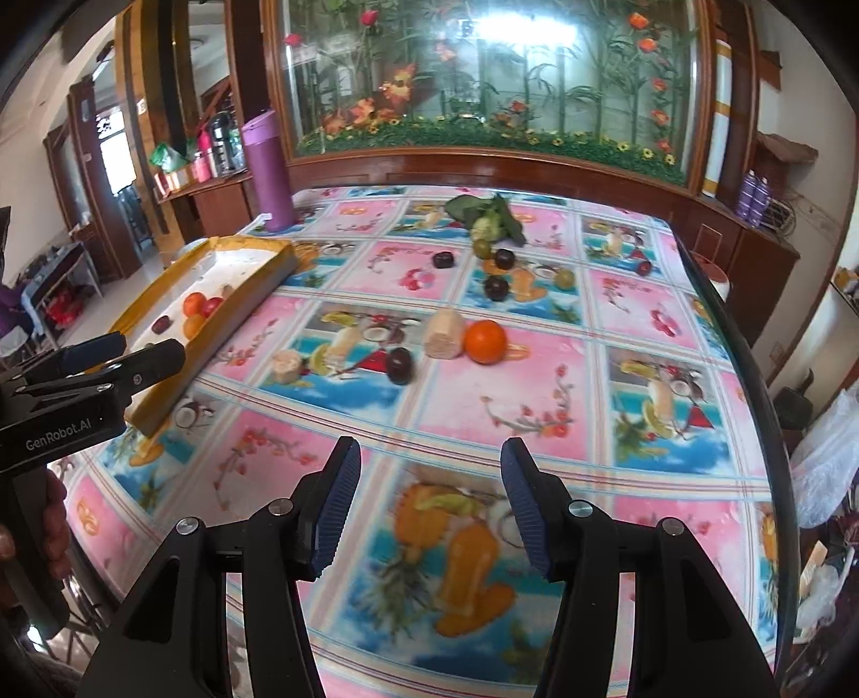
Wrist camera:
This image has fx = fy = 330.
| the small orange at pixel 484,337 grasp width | 33 millimetres. |
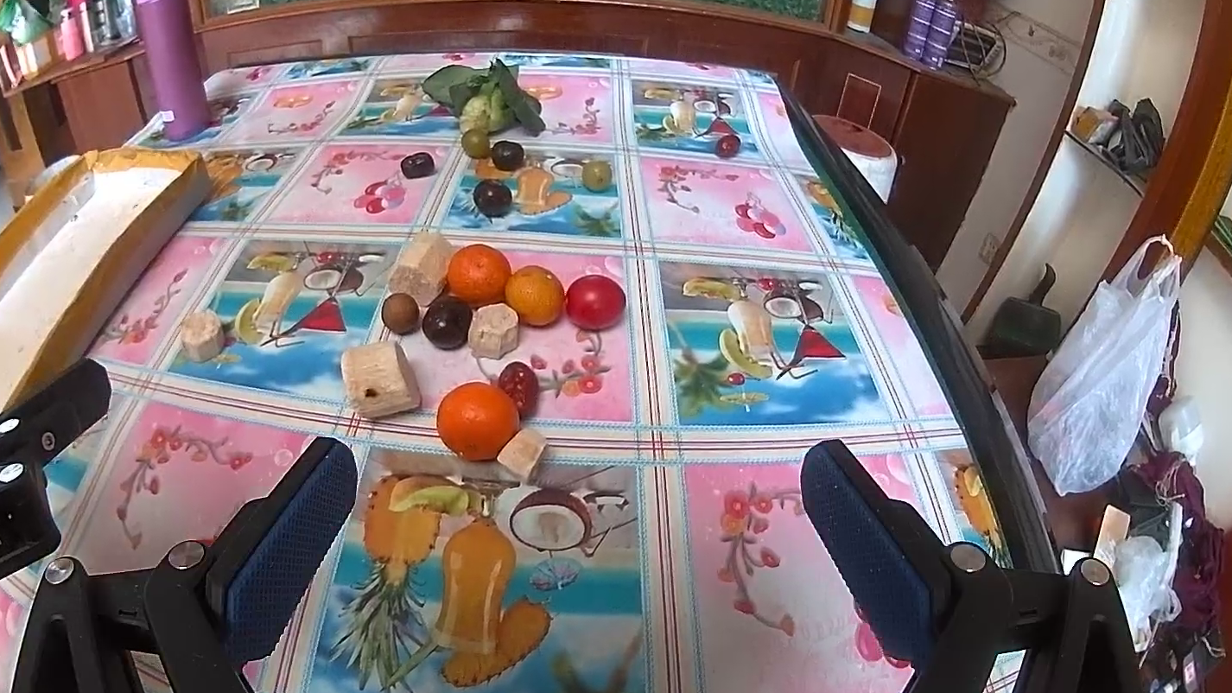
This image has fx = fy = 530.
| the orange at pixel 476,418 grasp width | 32 millimetres. |
